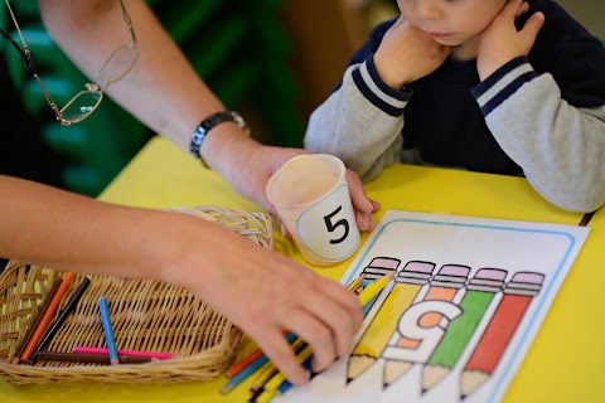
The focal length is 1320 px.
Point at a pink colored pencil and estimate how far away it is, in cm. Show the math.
Location: (122, 353)
Edges: (72, 349), (173, 355)
Apparent span = √((173 − 72)² + (355 − 349)²) = 101 px
Physical span ≈ 9.1 cm
Depth = focal length × physical span ÷ apparent span = 1320 × 9.1 ÷ 101 = 118.9 cm
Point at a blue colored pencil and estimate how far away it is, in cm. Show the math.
Location: (250, 369)
Edges: (221, 392), (294, 334)
Apparent span = √((294 − 221)² + (392 − 334)²) = 93 px
Physical span ≈ 8.0 cm
Depth = focal length × physical span ÷ apparent span = 1320 × 8.0 ÷ 93 = 113.5 cm
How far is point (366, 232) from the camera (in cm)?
126.0
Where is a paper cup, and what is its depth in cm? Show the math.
Location: (315, 207)
Edges: (295, 156), (337, 262)
Apparent span = √((337 − 295)² + (262 − 156)²) = 114 px
Physical span ≈ 10.5 cm
Depth = focal length × physical span ÷ apparent span = 1320 × 10.5 ÷ 114 = 121.6 cm
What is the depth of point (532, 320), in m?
1.101
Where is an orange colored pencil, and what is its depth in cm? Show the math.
Location: (47, 316)
Edges: (24, 360), (72, 272)
Apparent span = √((72 − 24)² + (360 − 272)²) = 100 px
Physical span ≈ 9.4 cm
Depth = focal length × physical span ÷ apparent span = 1320 × 9.4 ÷ 100 = 124.1 cm
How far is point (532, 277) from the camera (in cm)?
113.9
